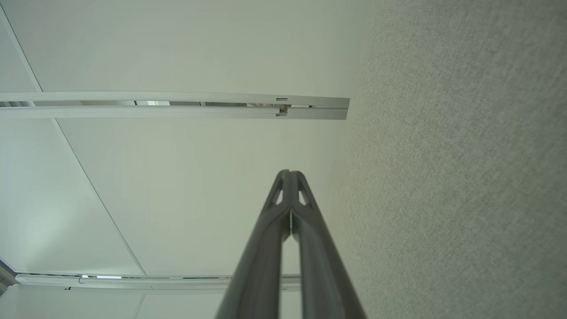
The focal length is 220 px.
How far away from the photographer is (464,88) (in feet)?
0.503

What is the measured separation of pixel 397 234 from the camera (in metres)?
0.241

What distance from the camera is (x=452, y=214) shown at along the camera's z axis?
0.165 m

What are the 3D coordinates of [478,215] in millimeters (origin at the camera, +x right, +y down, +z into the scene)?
(132, 39, 143)

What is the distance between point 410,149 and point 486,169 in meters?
0.081

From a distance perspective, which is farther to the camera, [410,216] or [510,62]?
[410,216]

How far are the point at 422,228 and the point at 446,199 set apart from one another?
0.141ft

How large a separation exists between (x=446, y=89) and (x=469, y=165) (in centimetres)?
6.2

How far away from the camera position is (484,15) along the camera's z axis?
0.136 metres

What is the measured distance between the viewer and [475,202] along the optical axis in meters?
0.145

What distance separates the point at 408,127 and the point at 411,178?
5.1 centimetres

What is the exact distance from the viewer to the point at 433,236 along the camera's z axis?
0.609 feet

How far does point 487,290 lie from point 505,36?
0.161m

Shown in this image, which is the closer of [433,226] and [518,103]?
[518,103]

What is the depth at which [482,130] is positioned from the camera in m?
0.140

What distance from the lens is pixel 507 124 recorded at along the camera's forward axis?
124mm

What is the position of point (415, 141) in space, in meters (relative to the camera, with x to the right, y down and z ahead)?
(0.128, -0.015, 0.208)

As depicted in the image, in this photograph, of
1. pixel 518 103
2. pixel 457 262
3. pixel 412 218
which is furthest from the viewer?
pixel 412 218

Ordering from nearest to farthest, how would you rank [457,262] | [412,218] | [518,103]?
[518,103] < [457,262] < [412,218]

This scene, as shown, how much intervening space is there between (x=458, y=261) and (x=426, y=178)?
0.224 ft

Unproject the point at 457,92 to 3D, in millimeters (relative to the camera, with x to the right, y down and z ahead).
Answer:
(130, -48, 159)

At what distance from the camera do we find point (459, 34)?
6.08 inches
